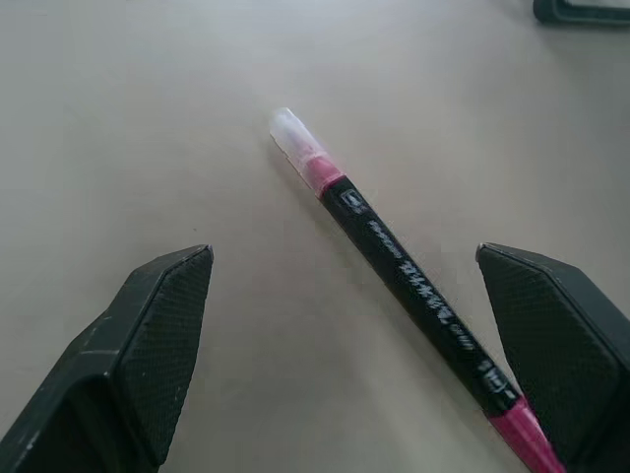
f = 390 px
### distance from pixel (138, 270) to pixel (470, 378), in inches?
3.6 in

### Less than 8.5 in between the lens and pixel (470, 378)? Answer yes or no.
yes

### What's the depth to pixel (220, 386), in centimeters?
9.1 cm

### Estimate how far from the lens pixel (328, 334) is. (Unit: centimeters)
10.9 cm

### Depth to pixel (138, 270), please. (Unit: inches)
3.0 in

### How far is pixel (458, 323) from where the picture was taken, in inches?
4.5 in

